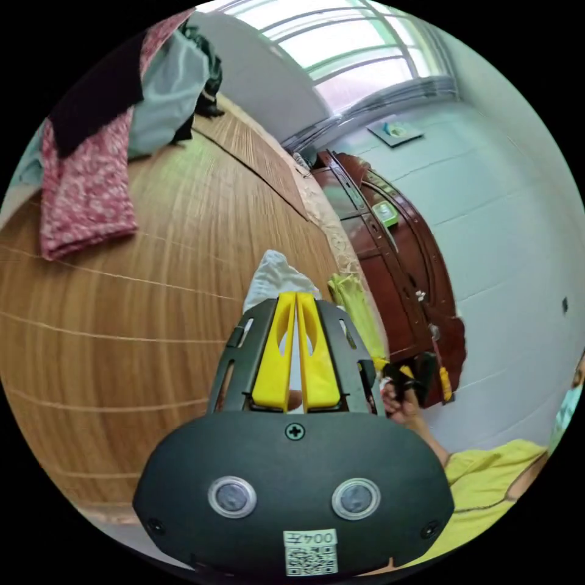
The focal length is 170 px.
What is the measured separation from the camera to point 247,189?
51.9cm

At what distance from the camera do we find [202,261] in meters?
0.285

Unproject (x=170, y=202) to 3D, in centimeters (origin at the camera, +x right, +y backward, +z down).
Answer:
(-25.4, -25.5, -19.4)

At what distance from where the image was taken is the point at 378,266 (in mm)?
1208

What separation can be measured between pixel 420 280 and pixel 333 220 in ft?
2.888

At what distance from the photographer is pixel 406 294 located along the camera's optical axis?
109.7cm

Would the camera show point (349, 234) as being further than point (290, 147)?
No

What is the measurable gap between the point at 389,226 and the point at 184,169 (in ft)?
5.259

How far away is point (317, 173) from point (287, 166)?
25.78 inches

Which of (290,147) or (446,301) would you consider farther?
(290,147)

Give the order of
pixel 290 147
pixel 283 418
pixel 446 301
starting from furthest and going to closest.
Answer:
pixel 290 147
pixel 446 301
pixel 283 418

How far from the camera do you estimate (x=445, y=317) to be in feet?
3.414

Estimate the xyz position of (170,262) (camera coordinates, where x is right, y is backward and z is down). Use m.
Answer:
(-0.205, -0.231, -0.059)

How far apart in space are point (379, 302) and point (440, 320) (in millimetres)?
562

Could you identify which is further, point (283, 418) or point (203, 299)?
point (203, 299)

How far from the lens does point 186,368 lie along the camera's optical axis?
0.195 metres

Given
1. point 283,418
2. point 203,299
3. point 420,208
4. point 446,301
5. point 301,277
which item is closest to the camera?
point 283,418

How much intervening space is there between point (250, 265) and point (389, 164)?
2.260 m

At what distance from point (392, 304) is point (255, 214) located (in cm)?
106.5

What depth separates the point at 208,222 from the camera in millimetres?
330

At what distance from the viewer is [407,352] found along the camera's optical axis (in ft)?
3.269

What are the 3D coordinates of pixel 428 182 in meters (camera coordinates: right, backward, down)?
(1.405, -1.244, -1.241)

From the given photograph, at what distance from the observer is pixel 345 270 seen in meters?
1.124
